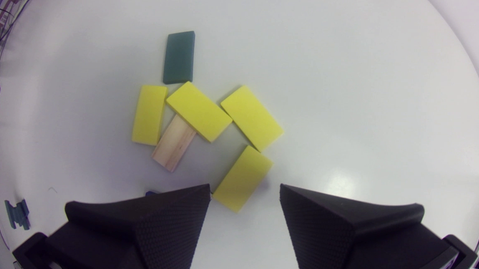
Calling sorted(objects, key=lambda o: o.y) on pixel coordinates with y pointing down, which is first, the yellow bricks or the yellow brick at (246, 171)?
the yellow bricks

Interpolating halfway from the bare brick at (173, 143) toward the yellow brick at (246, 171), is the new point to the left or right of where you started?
right

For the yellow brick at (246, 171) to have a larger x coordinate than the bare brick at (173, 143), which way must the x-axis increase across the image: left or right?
right

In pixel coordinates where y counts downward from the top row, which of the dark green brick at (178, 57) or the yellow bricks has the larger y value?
the yellow bricks

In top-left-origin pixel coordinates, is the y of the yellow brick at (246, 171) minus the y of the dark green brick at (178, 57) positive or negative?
positive

